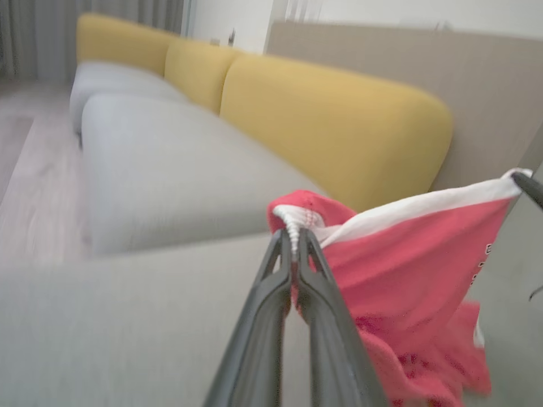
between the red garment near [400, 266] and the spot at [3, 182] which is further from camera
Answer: the spot at [3, 182]
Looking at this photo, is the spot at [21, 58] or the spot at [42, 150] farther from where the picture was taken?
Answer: the spot at [21, 58]
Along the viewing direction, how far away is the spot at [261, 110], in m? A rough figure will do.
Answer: 1.21 m
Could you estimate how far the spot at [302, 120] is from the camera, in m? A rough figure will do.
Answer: 0.99 m
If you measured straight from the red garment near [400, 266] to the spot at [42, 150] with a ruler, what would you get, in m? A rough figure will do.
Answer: 1.75 m
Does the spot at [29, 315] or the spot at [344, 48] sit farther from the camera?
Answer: the spot at [344, 48]
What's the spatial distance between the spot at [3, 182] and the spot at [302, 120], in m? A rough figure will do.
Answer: 1.17 m
